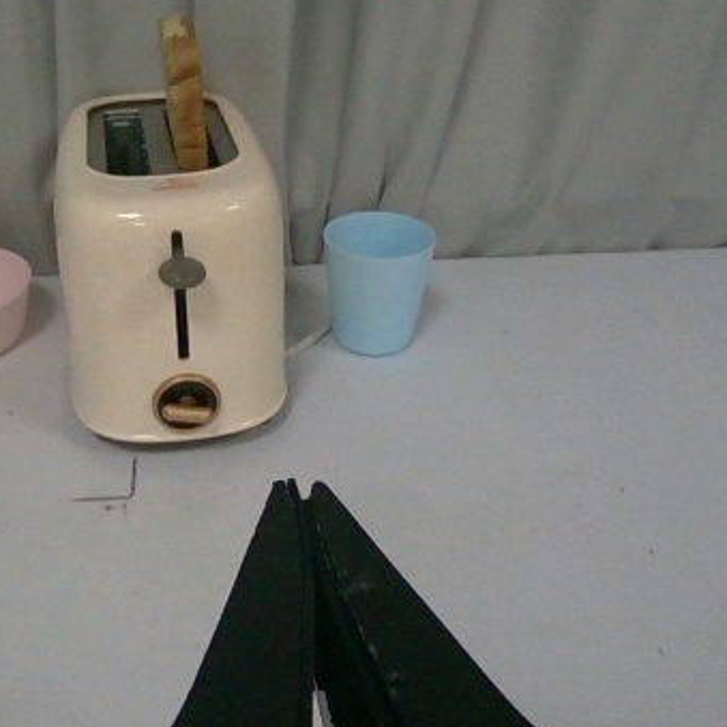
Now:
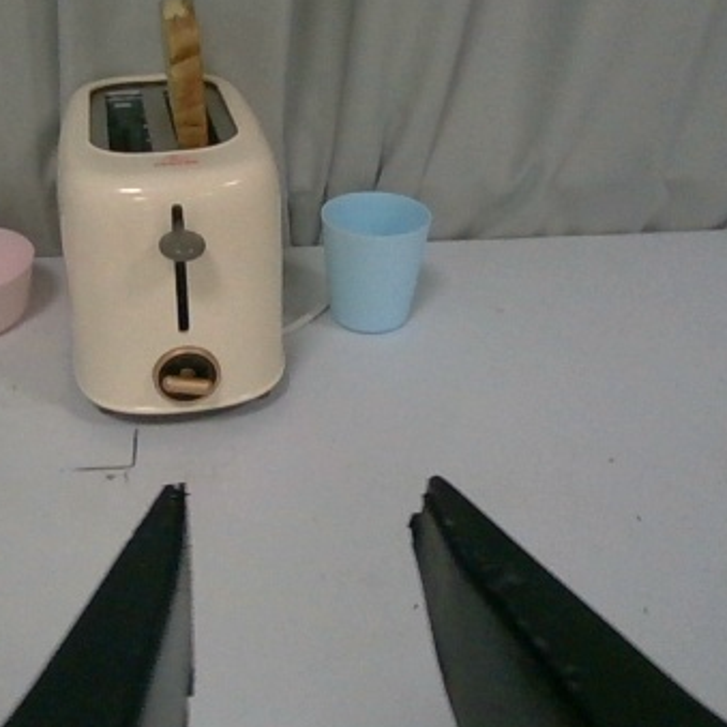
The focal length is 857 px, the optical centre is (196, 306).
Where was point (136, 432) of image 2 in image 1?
[134, 460]
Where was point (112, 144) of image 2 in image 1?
[110, 165]
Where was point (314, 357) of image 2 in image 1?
[316, 380]
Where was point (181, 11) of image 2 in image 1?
[180, 31]
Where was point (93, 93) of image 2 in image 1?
[91, 112]
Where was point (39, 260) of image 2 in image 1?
[36, 279]
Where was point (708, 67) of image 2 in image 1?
[716, 84]
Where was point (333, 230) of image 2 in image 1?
[335, 251]
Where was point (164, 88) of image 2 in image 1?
[163, 107]
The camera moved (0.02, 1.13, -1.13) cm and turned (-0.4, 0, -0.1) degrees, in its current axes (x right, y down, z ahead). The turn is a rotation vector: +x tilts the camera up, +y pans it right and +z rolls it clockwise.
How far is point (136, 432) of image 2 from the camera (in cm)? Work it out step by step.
In image 1: (134, 460)
Lens distortion: small
With the camera's turn undone = (134, 460) rotated by (0.4, 0, 0.1) degrees = (134, 454)
Disparity in y = 454 − 432 = 22 px
Pixels from centre = 454 − 306 = 148 px
Depth = (focal length × move down − pixels from centre × move ahead) / disparity = (857 × 1.13 − 148 × (-1.13)) / 22 = (968.41 − (-167.24)) / 22 = 1135.65 / 22 = 51.6 cm
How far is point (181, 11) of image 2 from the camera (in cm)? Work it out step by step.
In image 1: (180, 31)
Lens distortion: small
With the camera's turn undone = (180, 31) rotated by (0.4, 0, 0.1) degrees = (180, 24)
Disparity in y = 24 − 11 = 13 px
Pixels from centre = 24 − 306 = -282 px
Depth = (focal length × move down − pixels from centre × move ahead) / disparity = (857 × 1.13 − (-282) × (-1.13)) / 13 = (968.41 − 318.66) / 13 = 649.75 / 13 = 50.0 cm
